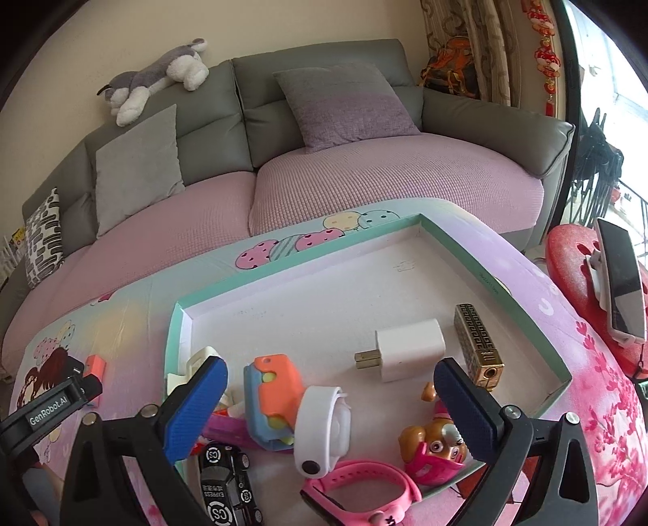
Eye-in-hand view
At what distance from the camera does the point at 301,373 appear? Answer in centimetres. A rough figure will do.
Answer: Approx. 19 centimetres.
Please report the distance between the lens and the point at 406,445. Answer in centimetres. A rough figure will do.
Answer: Approx. 11 centimetres.
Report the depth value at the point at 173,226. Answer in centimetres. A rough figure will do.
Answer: Approx. 47 centimetres.
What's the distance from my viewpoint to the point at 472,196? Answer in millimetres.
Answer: Approx. 446 millimetres.
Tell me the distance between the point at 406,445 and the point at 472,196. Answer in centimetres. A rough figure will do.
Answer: Approx. 51 centimetres.
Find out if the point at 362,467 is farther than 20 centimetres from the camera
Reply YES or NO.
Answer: NO.
